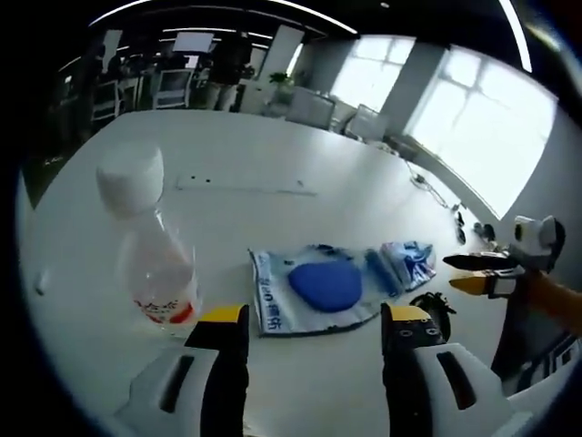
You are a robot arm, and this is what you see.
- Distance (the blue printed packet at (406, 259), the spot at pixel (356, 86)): 3938 mm
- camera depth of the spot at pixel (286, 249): 278 mm
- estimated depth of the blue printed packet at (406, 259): 308 mm
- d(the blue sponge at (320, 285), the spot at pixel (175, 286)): 184 mm
